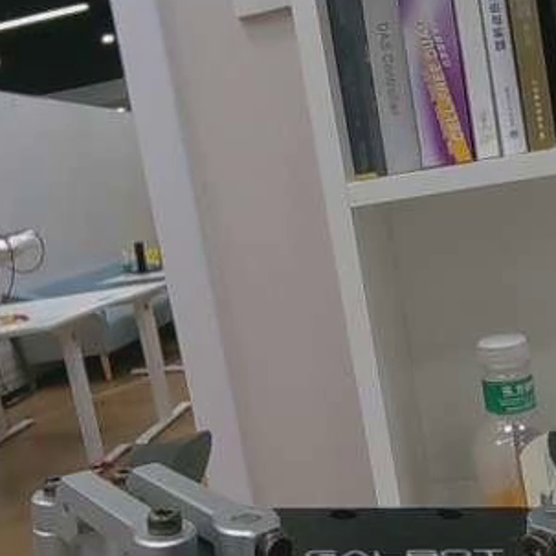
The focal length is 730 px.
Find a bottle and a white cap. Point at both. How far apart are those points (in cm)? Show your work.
Bottle: pixel (511, 430), depth ≈ 56.7 cm
White cap: pixel (501, 351), depth ≈ 56.6 cm
Difference in the image plane ≈ 6.3 cm
Depth difference = 56.7 - 56.6 = 0.1 cm
Distance = √(difference in the image plane² + depth difference²) = √(6.3² + 0.1²) = 6.3 cm
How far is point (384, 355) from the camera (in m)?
0.596
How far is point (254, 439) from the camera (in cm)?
84.7
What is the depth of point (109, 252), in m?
6.256
